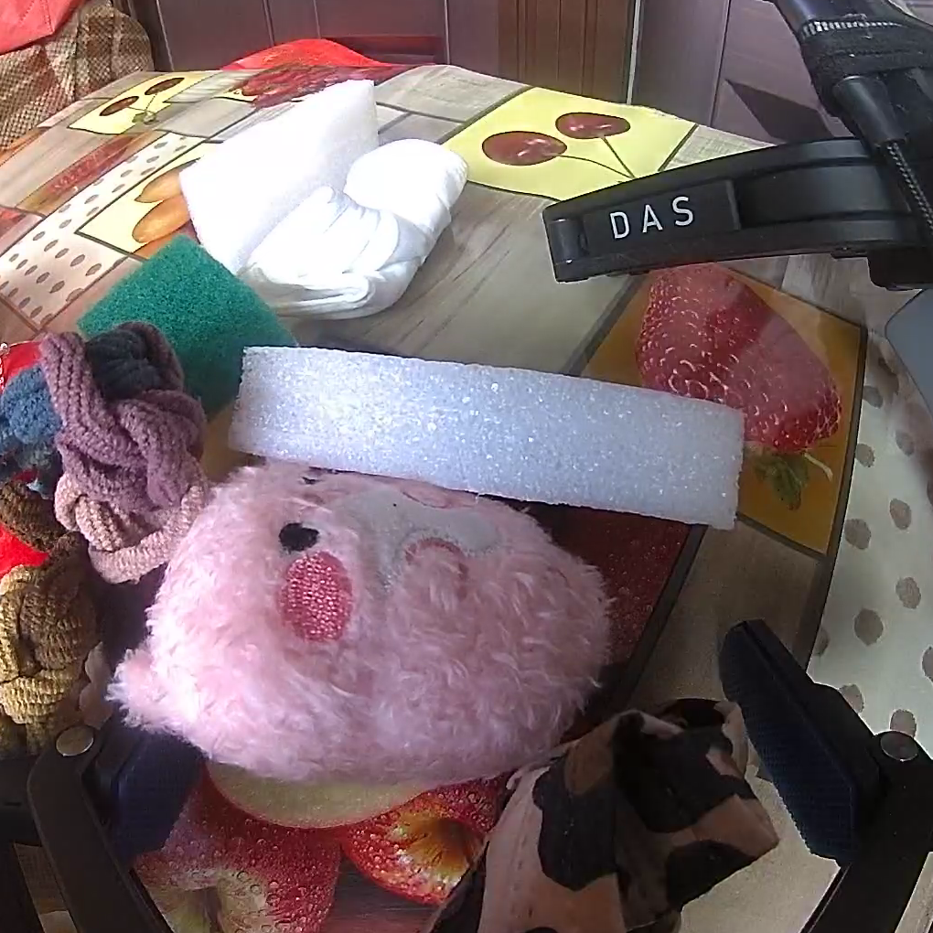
Query: Would moving the gripper rightward in the image take it from the pink plush toy toward the green sponge?
Result: no
Query: If the photo were a map with north at the top, would the pink plush toy be south of the white foam bar?
Result: yes
Query: In standard image pixel coordinates, would the check x(the white foam bar) > x(the green sponge) pass?
Result: yes
Query: If the white foam block at [283, 167] were pushed sideways toward the image's middle, would it go left or right?
Result: right
Query: Cropping in from just one edge, from which edge, top or bottom, would the white foam block at [283, 167] survive longer than the pink plush toy?
Result: bottom
Query: Scanning this photo from top to bottom, which of the white foam block at [283, 167] or the white foam bar do you reach last?
Result: the white foam bar
